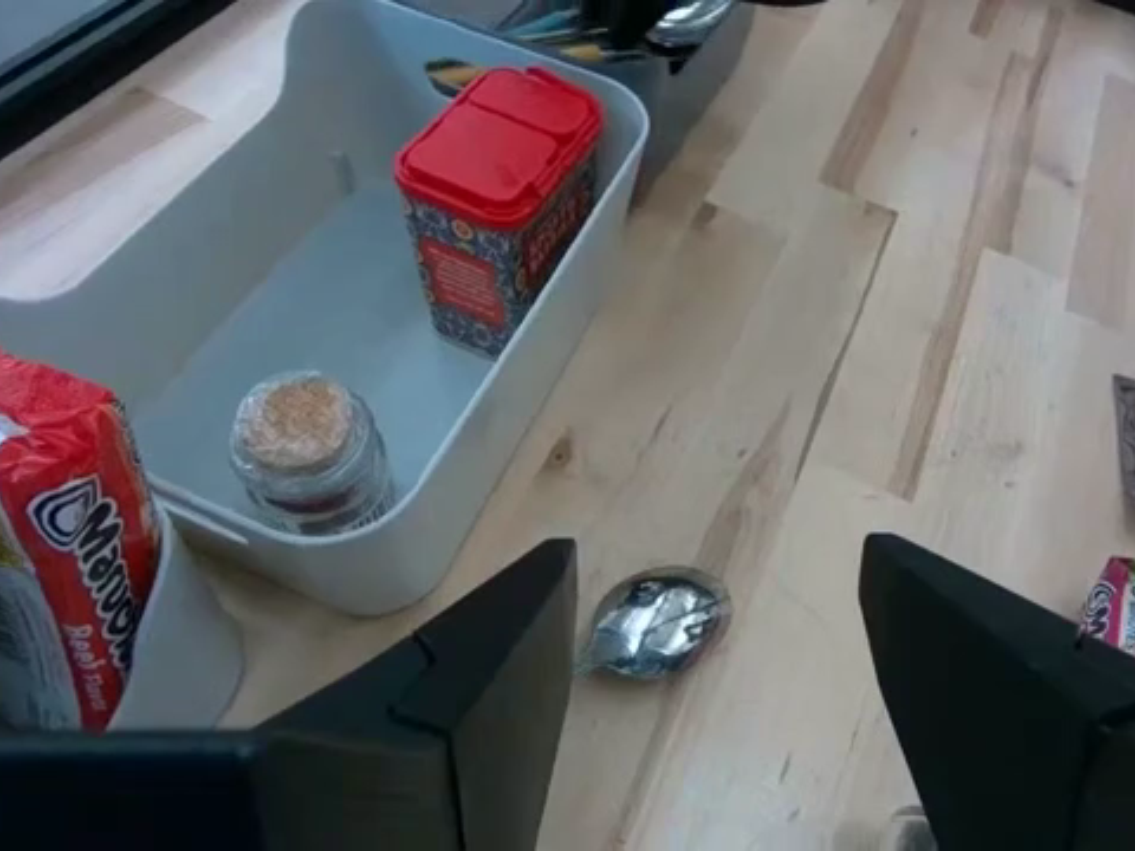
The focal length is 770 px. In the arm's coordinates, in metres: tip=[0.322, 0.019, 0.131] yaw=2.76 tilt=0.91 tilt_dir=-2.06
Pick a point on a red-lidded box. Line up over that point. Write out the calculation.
Red-lidded box: at (495, 169)
Where the gripper would land: (627, 746)
Error right in the picture ≈ -0.051 m
Error up in the picture ≈ 0.152 m
Picture right, in the arm's axes = (cos(yaw), sin(yaw)) = (cos(2.76), sin(2.76)) = (-0.928, 0.372)
Picture up, in the arm's axes = (-sin(yaw), cos(yaw)) = (-0.372, -0.928)
Move = error right × picture right + error up × picture up = -0.051 × (-0.928, 0.372) + 0.152 × (-0.372, -0.928) = (-0.009, -0.160) m
New position = tip + move = (0.322, 0.019) + (-0.009, -0.160) = (0.313, -0.141) m
Length of the move = √((-0.009)² + (-0.160)²) = 0.160 m
Already lined up (within 0.02 m)? 0.160 ≥ 0.02, so no
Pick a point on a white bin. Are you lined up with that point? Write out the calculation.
White bin: at (258, 284)
Where the gripper would land: (627, 746)
Error right in the picture ≈ -0.149 m
Error up in the picture ≈ 0.168 m
Picture right, in the arm's axes = (cos(yaw), sin(yaw)) = (cos(2.76), sin(2.76)) = (-0.928, 0.372)
Picture up, in the arm's axes = (-sin(yaw), cos(yaw)) = (-0.372, -0.928)
Move = error right × picture right + error up × picture up = -0.149 × (-0.928, 0.372) + 0.168 × (-0.372, -0.928) = (0.076, -0.211) m
New position = tip + move = (0.322, 0.019) + (0.076, -0.211) = (0.398, -0.192) m
Length of the move = √(0.076² + (-0.211)²) = 0.224 m
Lined up (within 0.02 m)? 0.224 ≥ 0.02, so no
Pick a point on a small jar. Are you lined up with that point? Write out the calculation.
Small jar: at (306, 440)
Where the gripper would land: (627, 746)
Error right in the picture ≈ -0.092 m
Error up in the picture ≈ 0.063 m
Picture right, in the arm's axes = (cos(yaw), sin(yaw)) = (cos(2.76), sin(2.76)) = (-0.928, 0.372)
Picture up, in the arm's axes = (-sin(yaw), cos(yaw)) = (-0.372, -0.928)
Move = error right × picture right + error up × picture up = -0.092 × (-0.928, 0.372) + 0.063 × (-0.372, -0.928) = (0.062, -0.093) m
New position = tip + move = (0.322, 0.019) + (0.062, -0.093) = (0.384, -0.074) m
Length of the move = √(0.062² + (-0.093)²) = 0.112 m
Lined up (within 0.02 m)? 0.112 ≥ 0.02, so no
